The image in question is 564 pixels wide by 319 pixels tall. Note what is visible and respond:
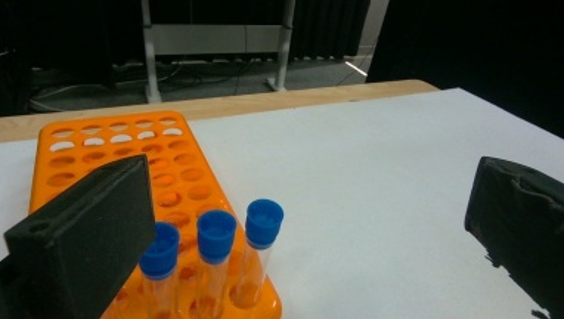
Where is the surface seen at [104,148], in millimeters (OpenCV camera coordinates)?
(-151, -9, 269)

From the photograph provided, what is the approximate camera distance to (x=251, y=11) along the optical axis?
2.006 meters

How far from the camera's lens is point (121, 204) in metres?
0.071

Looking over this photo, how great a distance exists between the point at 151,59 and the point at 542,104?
1.588 meters

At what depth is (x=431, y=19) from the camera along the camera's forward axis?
1296 mm

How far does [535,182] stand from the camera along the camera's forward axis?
0.225 feet

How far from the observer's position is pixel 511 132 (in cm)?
53.0

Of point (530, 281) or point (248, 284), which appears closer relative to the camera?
point (530, 281)

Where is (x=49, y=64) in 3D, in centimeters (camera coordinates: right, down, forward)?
(-118.9, -48.7, 160.0)

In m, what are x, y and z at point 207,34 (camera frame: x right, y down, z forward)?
(-0.390, -0.653, 1.657)

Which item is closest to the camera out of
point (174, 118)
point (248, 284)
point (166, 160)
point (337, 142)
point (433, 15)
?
point (248, 284)

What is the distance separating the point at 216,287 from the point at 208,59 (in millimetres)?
2225

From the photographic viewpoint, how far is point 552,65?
3.109 feet

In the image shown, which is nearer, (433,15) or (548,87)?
(548,87)

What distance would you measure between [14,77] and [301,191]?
1.610m

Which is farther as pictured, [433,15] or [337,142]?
[433,15]

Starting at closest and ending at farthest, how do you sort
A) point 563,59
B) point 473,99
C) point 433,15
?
1. point 473,99
2. point 563,59
3. point 433,15

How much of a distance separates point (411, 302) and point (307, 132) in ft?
0.804

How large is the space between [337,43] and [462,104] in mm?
2134

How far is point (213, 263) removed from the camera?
13.6 centimetres

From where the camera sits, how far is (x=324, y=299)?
0.778 ft

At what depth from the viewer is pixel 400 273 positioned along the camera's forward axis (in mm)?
266

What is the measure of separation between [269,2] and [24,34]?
1354 millimetres
